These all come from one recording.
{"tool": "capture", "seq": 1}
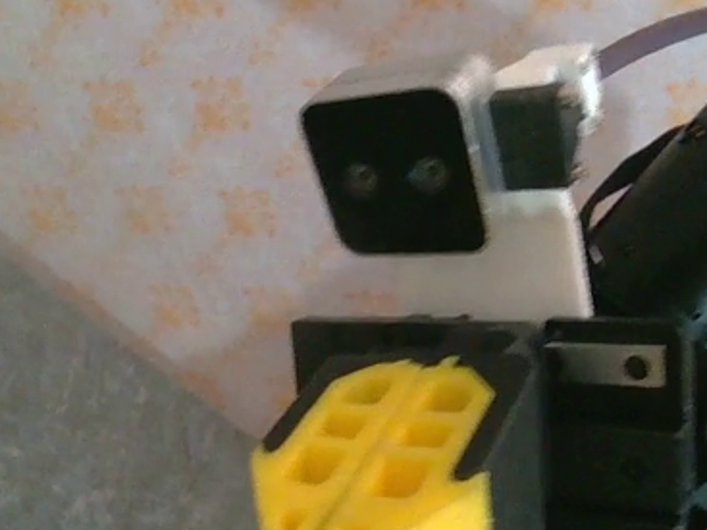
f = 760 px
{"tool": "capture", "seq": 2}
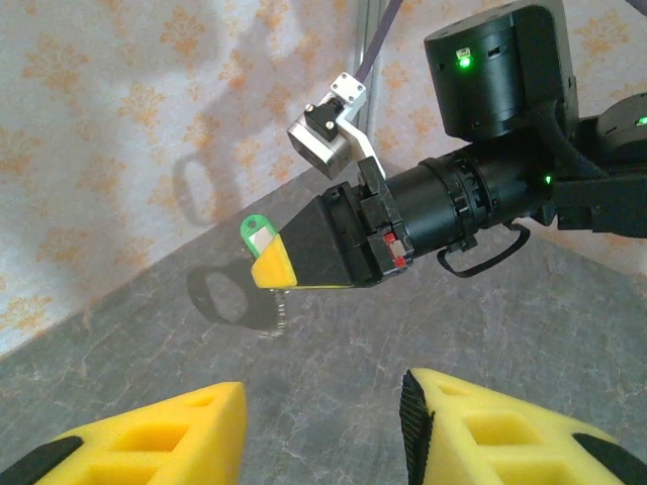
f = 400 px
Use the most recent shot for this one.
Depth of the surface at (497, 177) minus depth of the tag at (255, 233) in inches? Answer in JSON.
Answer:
{"estimate_in": -1.6}
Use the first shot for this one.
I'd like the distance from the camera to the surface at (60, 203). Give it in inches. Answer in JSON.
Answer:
{"estimate_in": 27.5}
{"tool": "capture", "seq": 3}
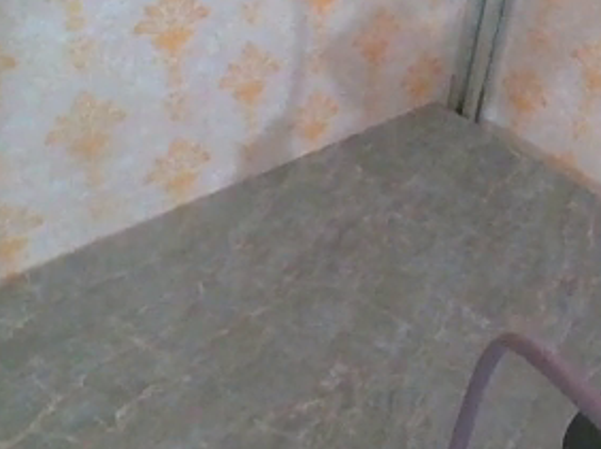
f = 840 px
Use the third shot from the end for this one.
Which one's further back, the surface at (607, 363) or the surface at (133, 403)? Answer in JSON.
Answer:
{"estimate": "surface at (133, 403)"}
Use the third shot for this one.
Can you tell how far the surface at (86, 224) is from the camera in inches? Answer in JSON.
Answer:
{"estimate_in": 25.6}
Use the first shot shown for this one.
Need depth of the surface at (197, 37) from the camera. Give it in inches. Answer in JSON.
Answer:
{"estimate_in": 24.3}
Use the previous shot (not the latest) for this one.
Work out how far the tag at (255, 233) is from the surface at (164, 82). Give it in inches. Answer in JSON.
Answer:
{"estimate_in": 11.9}
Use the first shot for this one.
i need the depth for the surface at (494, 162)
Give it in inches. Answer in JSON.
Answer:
{"estimate_in": 6.8}
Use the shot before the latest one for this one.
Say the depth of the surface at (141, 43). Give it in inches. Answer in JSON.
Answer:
{"estimate_in": 16.9}
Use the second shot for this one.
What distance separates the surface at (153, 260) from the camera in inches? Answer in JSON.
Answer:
{"estimate_in": 22.8}
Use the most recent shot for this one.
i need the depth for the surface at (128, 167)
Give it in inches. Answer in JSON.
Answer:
{"estimate_in": 25.6}
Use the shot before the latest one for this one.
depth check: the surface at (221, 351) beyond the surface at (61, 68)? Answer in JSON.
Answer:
{"estimate": true}
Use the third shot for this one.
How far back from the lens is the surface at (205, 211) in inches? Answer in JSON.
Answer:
{"estimate_in": 27.5}
